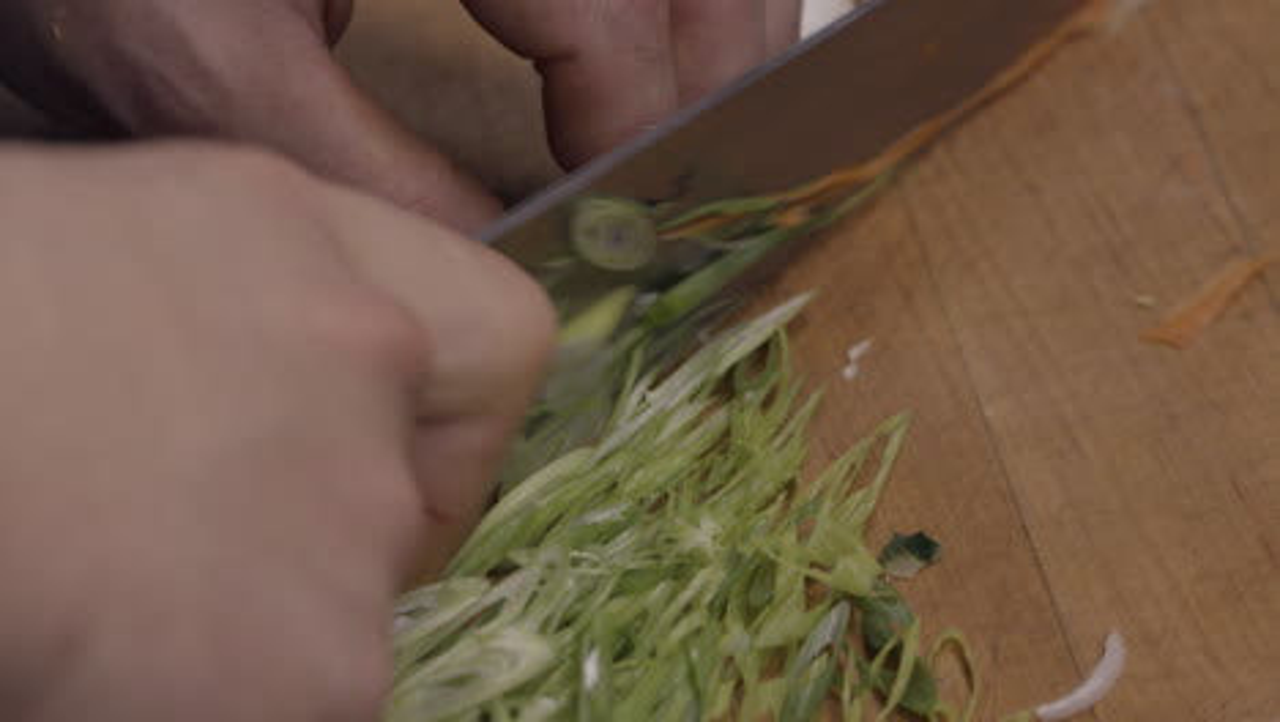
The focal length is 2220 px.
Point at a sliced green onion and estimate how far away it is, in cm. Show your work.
Position in the image: (614, 233)
Endpoints: (570, 220), (655, 247)
Span in the image = sqrt((655 - 570)**2 + (247 - 220)**2) = 89 px
Real span ~ 1.3 cm
Depth = focal length * real span / span in the image = 2220 * 1.3 / 89 = 32.4 cm
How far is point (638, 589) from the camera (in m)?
0.324
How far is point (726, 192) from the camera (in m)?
0.343
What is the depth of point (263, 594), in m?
0.214
